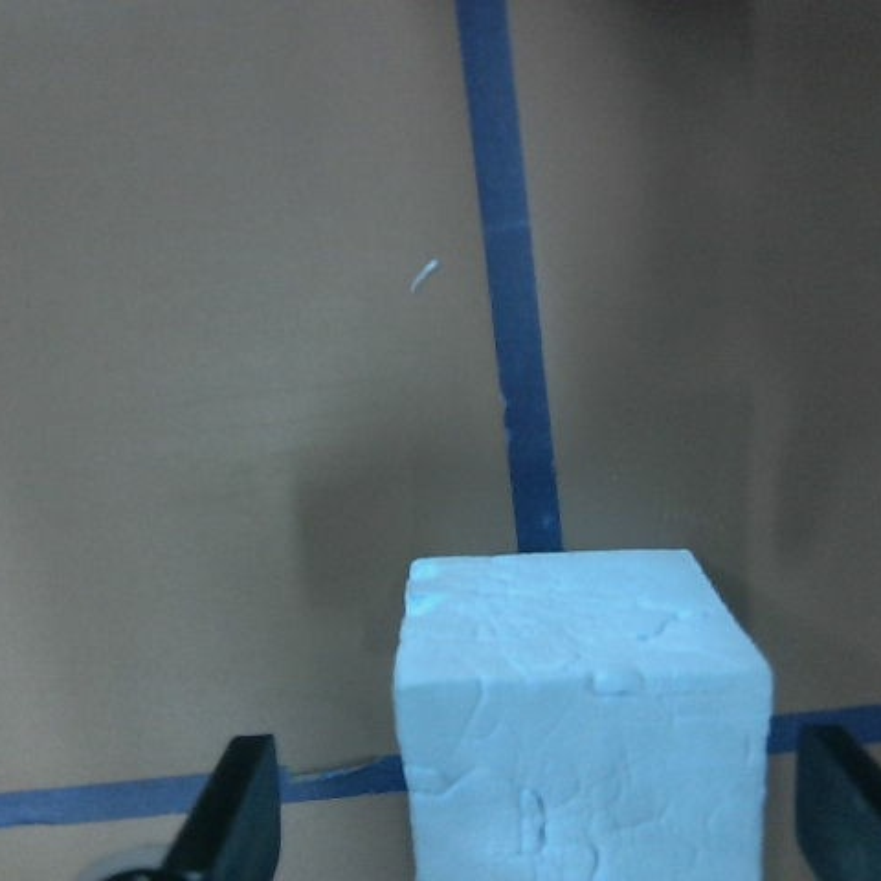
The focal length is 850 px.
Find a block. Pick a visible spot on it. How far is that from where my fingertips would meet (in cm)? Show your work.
Where the fingertips would meet: at (531, 749), depth ≈ 16.0 cm
Block: at (584, 692), depth ≈ 13.3 cm
Forward = object depth − fingertip depth = 13.3 − 16.0 = -2.7 cm
Right of the fingertips ≈ 0.6 cm
Down from the fingertips ≈ -1.9 cm
Total distance = √(forward² + right² + down²) = √((-2.7)² + 0.6² + (-1.9)²) = 3.4 cm
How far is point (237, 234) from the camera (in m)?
0.18
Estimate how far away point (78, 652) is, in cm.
19.5
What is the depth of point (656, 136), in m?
0.17
